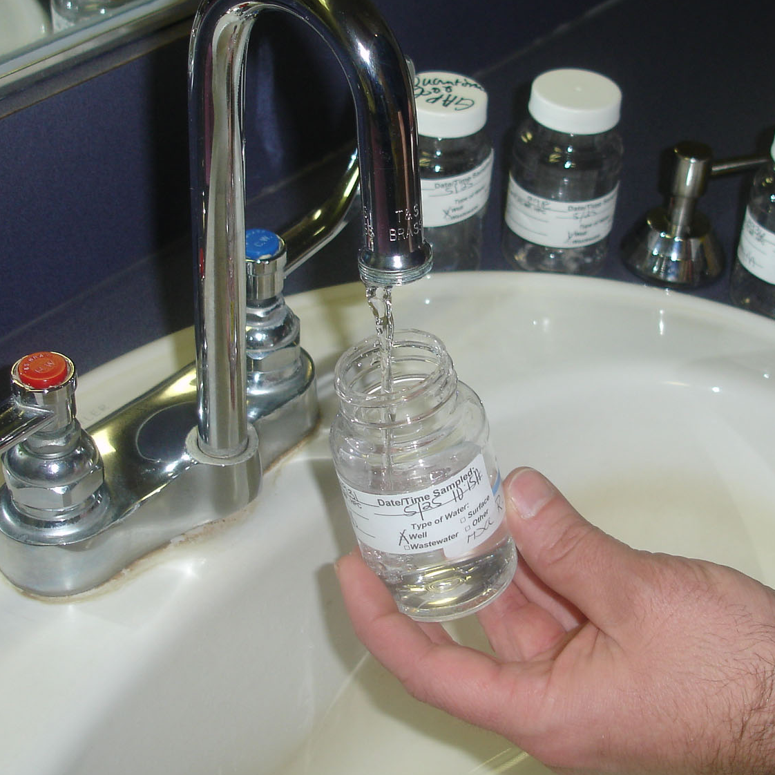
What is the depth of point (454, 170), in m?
0.661
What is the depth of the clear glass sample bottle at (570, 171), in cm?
70.2
